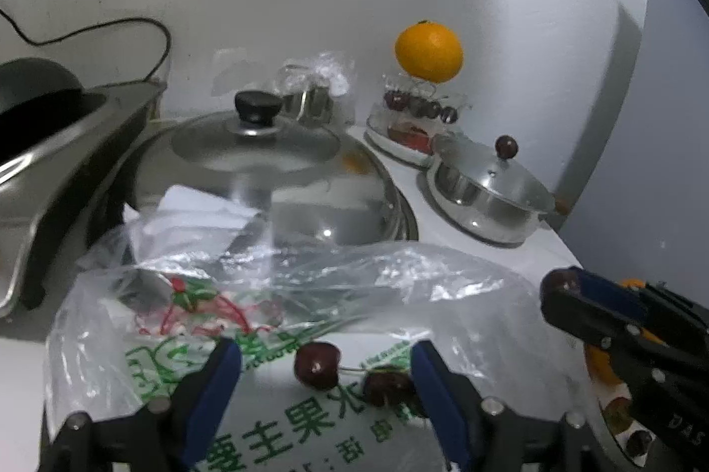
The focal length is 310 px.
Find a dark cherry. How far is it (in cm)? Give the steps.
Location: (315, 358)
Edges: (314, 388), (319, 341)
Size in the image = √((319 - 314)² + (388 - 341)²) = 47 px
Physical size ≈ 2.7 cm
Distance = focal length · physical size / size in the image = 310 · 2.7 / 47 = 17.8 cm
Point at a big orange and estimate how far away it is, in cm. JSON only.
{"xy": [429, 51], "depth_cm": 30.3}
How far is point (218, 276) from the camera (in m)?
0.145
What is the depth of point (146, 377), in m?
0.136
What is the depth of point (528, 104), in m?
0.502
